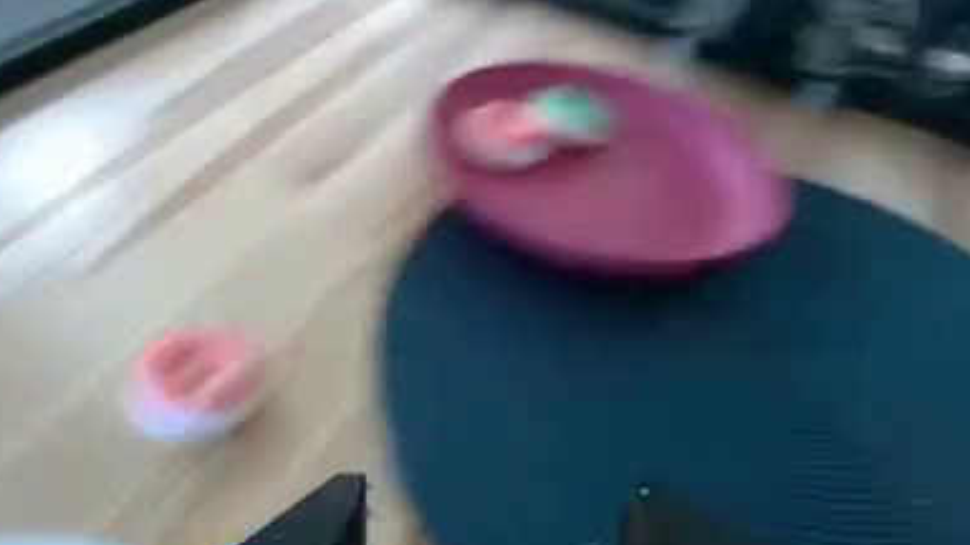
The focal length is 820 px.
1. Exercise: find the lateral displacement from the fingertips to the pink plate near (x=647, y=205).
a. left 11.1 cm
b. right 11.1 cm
b
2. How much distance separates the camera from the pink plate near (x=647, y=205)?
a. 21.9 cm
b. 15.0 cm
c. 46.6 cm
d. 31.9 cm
c
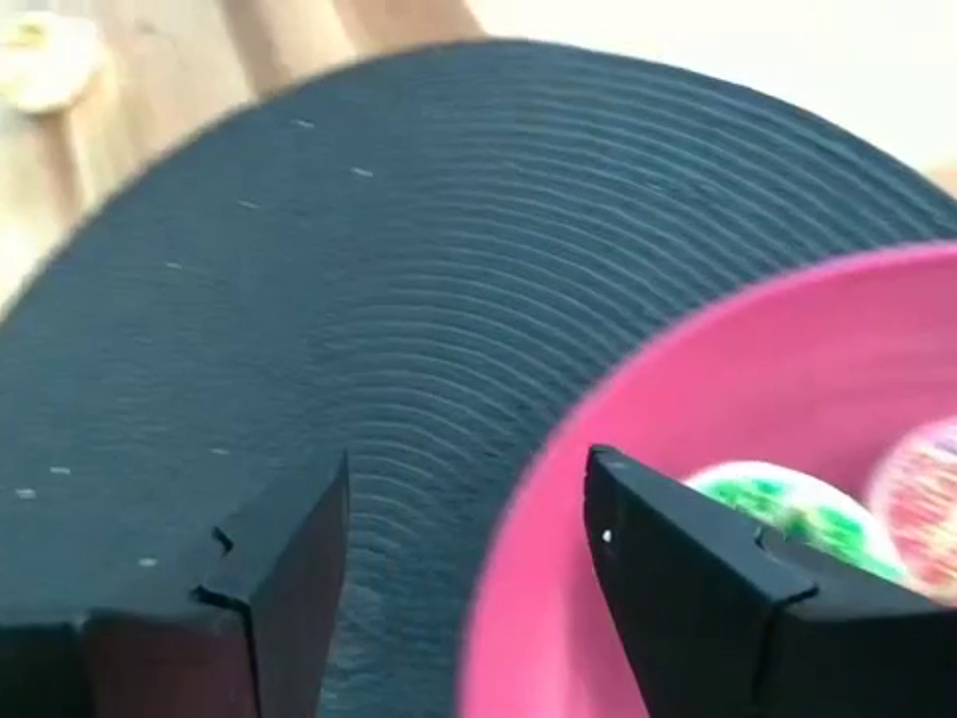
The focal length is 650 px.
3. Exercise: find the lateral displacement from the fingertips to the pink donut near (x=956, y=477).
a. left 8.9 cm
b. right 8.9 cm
b
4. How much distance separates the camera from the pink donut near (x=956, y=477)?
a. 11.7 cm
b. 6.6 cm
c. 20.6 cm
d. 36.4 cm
a
